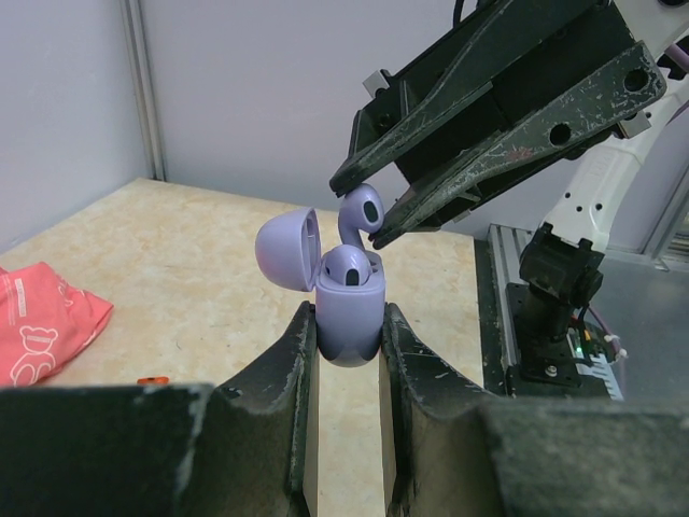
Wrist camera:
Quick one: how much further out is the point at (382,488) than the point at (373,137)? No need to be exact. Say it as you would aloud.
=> twenty centimetres
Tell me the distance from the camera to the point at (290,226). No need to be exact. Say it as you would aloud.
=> twelve centimetres
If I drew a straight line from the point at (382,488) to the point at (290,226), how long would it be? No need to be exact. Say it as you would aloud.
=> thirty-four centimetres
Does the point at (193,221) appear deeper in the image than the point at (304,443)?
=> yes
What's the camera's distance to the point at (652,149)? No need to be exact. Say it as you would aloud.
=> seventy centimetres
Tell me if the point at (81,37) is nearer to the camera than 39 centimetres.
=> no
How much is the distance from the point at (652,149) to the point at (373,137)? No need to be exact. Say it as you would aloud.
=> seventy-four centimetres
